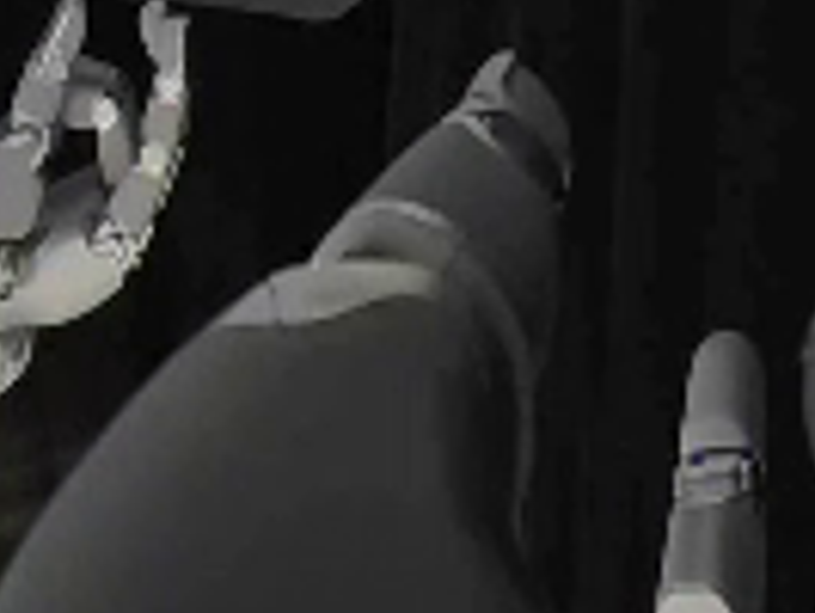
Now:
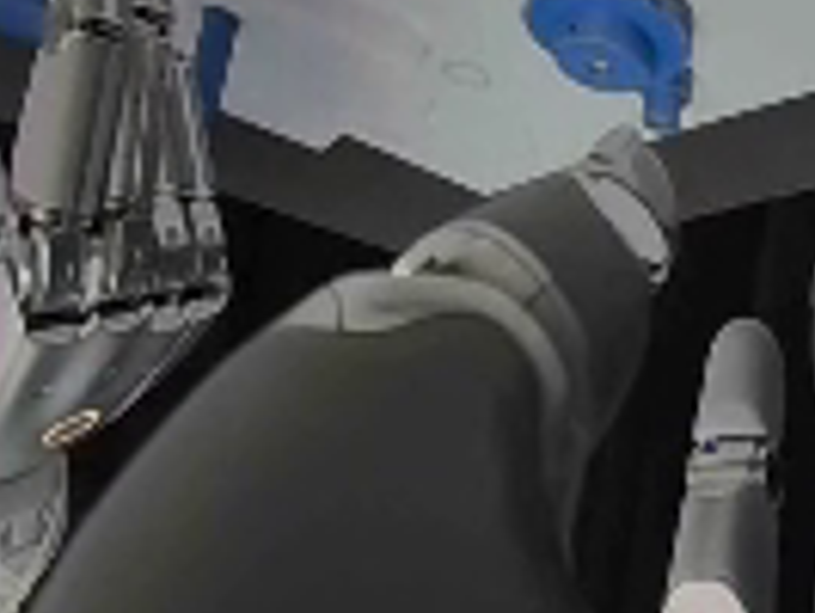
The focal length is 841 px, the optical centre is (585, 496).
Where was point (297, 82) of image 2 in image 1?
out of view
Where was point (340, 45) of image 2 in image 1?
out of view
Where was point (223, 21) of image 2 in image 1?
out of view
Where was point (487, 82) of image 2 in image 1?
out of view
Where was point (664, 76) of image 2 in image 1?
out of view
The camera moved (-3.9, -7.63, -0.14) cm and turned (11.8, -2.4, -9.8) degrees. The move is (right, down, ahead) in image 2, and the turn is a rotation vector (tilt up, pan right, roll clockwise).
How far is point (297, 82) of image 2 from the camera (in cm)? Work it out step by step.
Same point in image 1: out of view, so can't triangulate
Depth ≈ 38.5 cm
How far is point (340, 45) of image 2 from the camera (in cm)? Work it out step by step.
Same point in image 1: out of view, so can't triangulate
Depth ≈ 34.5 cm
